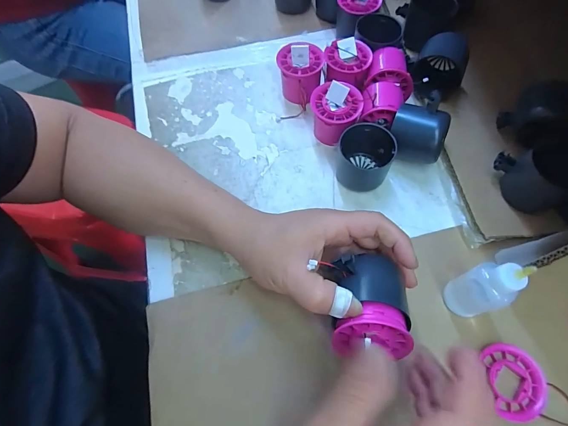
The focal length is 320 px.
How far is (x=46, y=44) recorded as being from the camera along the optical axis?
735 millimetres

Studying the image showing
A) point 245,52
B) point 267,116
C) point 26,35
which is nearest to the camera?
point 267,116

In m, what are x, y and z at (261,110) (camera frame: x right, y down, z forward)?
(-0.027, -0.129, 0.406)

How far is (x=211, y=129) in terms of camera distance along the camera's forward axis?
396 millimetres

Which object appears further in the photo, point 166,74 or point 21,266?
point 166,74

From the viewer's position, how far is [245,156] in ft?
1.241

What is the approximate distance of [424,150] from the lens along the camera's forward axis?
0.333 m

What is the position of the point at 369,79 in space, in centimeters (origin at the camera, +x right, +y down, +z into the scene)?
(9.7, -15.2, 35.8)

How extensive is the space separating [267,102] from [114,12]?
613 millimetres

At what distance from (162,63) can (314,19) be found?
0.741 ft

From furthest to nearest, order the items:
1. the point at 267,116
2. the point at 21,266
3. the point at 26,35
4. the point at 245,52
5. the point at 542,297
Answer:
the point at 26,35 > the point at 245,52 > the point at 267,116 > the point at 542,297 > the point at 21,266

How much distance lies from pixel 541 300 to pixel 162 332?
1.161 feet

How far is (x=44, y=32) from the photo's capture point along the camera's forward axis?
0.724 m

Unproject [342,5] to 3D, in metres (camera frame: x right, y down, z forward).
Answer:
(0.075, -0.265, 0.406)

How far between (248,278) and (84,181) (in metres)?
0.173

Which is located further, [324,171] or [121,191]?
[324,171]

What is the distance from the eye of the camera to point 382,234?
0.240m

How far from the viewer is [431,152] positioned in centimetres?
33.1

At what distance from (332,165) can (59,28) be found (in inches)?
28.89

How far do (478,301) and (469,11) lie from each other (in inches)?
17.48

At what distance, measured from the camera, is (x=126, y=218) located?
0.318 m

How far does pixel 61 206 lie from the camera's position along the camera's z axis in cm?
64.2
